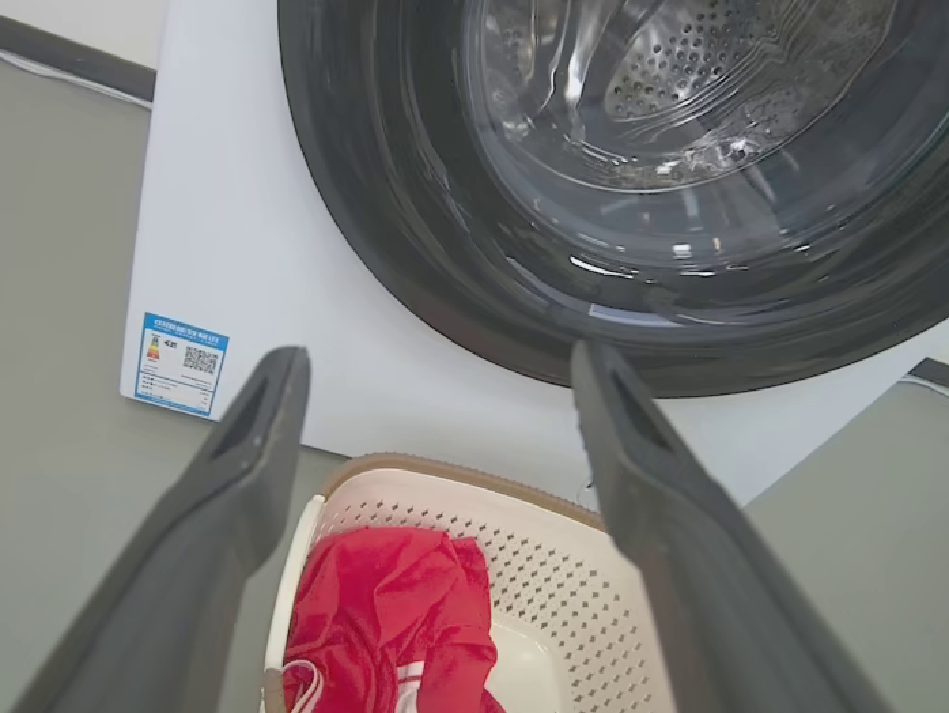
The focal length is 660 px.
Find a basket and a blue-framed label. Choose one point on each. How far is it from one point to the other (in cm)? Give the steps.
Basket: pixel (581, 678), depth ≈ 54.1 cm
Blue-framed label: pixel (182, 351), depth ≈ 54.6 cm
Difference in the image plane ≈ 42.7 cm
Depth difference = 54.6 - 54.1 = 0.5 cm
Distance = sqrt(difference in the image plane^2 + depth difference^2) = sqrt(42.7^2 + 0.5^2) = 42.7 cm
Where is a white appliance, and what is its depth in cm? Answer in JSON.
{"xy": [254, 280], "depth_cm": 49.7}
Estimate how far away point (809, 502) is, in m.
0.84
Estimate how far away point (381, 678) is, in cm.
44.4
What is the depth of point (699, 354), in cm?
48.8
